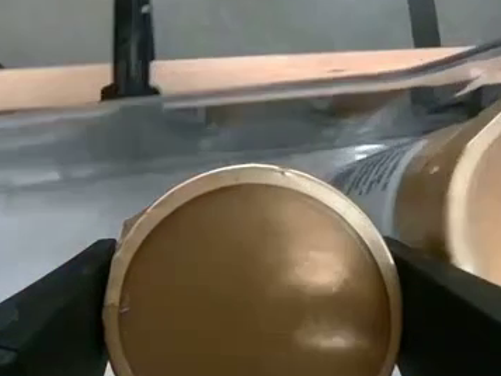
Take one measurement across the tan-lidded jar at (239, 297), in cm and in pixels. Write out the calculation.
Real size ≈ 5.7 cm
Edge pixels: (105, 297), (400, 297)
Size in the image = 400 - 105 = 295 px
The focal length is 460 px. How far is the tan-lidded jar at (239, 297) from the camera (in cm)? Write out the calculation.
Depth = focal length · real size / size in the image = 460 · 5.7 / 295 = 8.9 cm
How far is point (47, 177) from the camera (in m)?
0.21
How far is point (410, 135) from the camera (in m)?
0.21
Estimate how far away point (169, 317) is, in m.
0.09
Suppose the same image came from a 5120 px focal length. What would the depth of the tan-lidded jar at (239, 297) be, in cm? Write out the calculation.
Depth = focal length · real size / size in the image = 5120 · 5.7 / 295 = 98.9 cm
